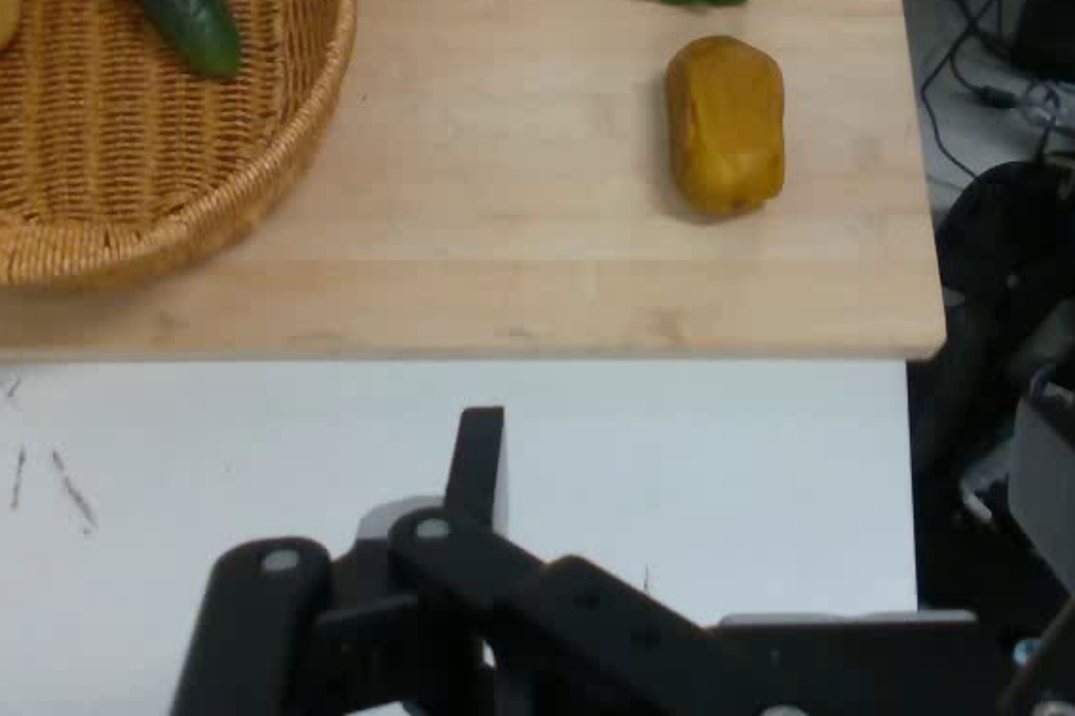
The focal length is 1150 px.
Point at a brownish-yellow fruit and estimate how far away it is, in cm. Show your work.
Pixel: (724, 86)
Edges: (724, 36), (728, 215)
Size in pixels = √((728 - 724)² + (215 - 36)²) = 179 px
Physical size ≈ 8.6 cm
Distance from the camera = focal length × physical size / size in pixels = 1150 × 8.6 / 179 = 55.3 cm
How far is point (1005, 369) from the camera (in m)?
0.962
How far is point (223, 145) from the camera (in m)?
0.567
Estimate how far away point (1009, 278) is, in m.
1.002
